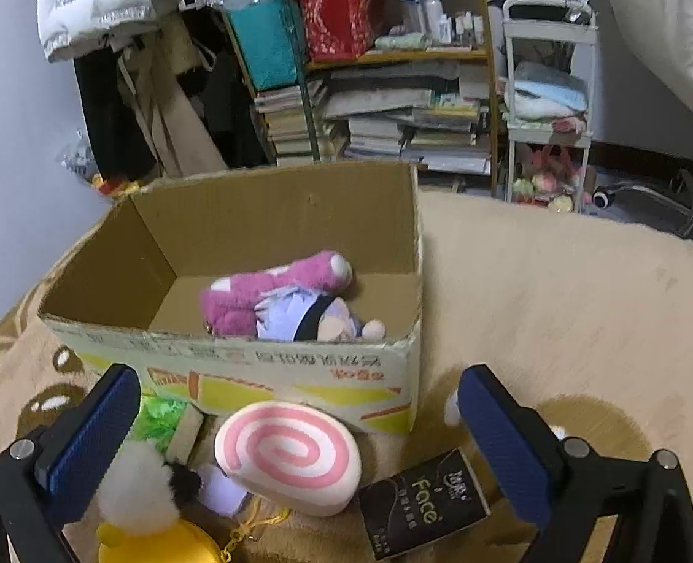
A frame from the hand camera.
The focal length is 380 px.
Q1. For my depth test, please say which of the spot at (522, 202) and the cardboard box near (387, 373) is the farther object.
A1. The spot at (522, 202)

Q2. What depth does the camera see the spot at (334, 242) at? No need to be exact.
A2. About 30 centimetres

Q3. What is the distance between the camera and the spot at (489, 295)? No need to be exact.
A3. About 29 centimetres

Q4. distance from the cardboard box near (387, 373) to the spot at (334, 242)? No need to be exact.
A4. About 16 centimetres

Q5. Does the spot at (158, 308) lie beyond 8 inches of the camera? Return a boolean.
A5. True

